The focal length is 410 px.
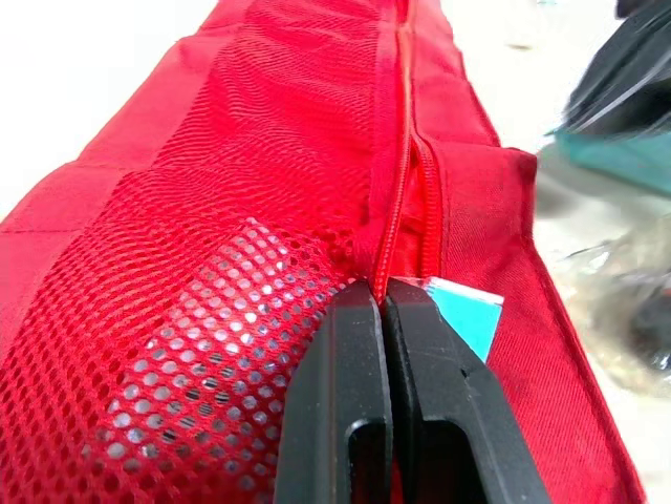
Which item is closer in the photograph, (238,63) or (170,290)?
(170,290)

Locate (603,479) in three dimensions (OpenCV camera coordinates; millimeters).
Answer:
(58, 49, 90)

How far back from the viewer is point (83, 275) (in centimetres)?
10.0

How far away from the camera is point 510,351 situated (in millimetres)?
109

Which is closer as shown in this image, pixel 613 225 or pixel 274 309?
pixel 274 309

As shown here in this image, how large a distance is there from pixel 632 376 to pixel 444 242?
0.07m

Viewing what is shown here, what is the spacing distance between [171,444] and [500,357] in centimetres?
7.9

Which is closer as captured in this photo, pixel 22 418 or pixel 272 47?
pixel 22 418

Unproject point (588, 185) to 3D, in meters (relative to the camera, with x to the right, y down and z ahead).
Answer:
(0.119, -0.034, 0.196)

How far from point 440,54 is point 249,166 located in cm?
12.5

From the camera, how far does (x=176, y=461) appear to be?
2.89 inches

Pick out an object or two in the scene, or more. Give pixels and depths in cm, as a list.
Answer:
- teal packet (461, 316): 9.8 cm

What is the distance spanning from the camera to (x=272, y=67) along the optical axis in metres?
0.16

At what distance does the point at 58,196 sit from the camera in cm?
12.4

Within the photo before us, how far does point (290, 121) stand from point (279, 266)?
0.07 meters

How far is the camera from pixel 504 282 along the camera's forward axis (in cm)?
12.1

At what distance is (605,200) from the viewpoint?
7.48 inches

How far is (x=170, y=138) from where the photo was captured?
14.3 centimetres
